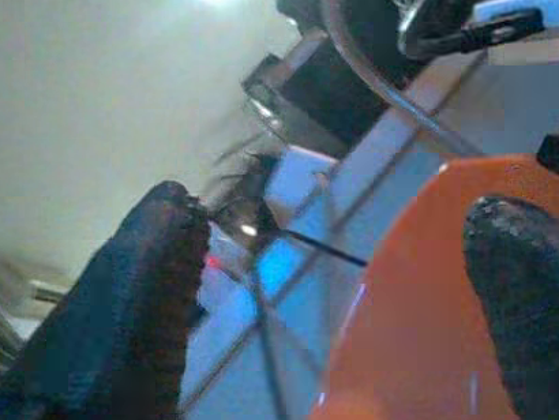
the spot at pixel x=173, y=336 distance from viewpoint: 8.0 centimetres.
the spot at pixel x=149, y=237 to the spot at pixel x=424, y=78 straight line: 53.4 centimetres.
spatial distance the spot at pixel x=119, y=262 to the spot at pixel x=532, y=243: 5.9 centimetres.
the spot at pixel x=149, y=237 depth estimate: 8.2 centimetres.
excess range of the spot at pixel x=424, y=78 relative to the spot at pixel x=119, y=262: 49.2 centimetres.
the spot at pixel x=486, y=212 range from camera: 9.6 centimetres.
